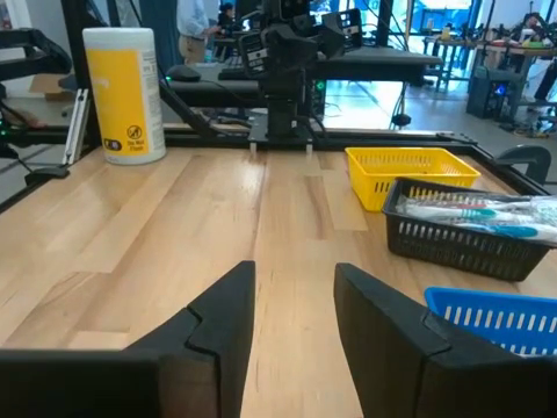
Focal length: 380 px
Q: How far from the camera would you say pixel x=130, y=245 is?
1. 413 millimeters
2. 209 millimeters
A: 1
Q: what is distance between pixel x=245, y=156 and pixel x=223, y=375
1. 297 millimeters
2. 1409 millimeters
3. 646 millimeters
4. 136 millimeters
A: 3
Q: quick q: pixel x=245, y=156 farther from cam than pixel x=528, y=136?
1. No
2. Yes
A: 1
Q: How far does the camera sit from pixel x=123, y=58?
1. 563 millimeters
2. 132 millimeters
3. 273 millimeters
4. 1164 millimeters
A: 1
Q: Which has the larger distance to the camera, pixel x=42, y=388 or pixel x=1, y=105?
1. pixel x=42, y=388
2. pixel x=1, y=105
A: 2
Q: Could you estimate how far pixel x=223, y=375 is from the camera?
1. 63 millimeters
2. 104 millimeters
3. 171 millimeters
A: 1
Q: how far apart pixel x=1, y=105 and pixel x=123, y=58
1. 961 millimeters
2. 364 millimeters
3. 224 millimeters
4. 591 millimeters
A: 2
